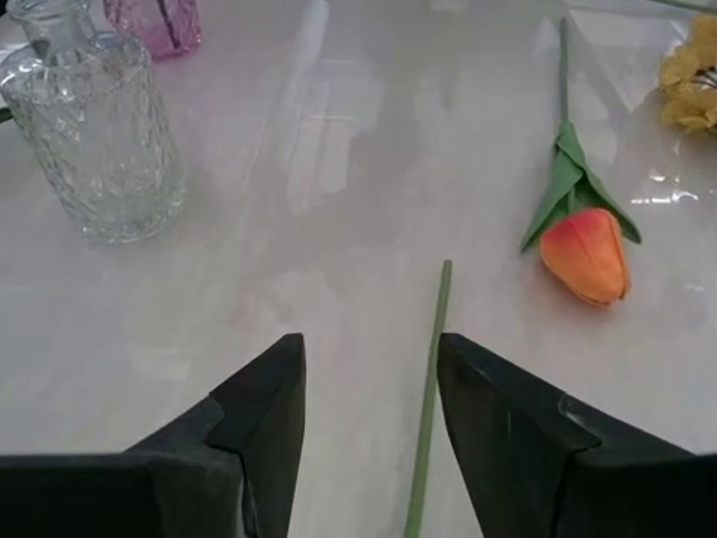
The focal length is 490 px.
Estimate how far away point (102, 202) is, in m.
0.229
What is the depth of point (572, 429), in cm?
6.3
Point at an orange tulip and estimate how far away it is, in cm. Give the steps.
Location: (583, 253)
Endpoints: (568, 217), (610, 301)
Apparent size = √((610 - 568)² + (301 - 217)²) = 94 px
True size ≈ 4.1 cm
Distance from the camera = focal length × true size / apparent size = 490 × 4.1 / 94 = 21.4 cm
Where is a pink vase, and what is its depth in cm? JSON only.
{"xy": [162, 21], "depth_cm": 38.3}
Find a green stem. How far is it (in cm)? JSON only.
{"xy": [420, 472], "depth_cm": 17.5}
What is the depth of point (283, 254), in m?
0.246
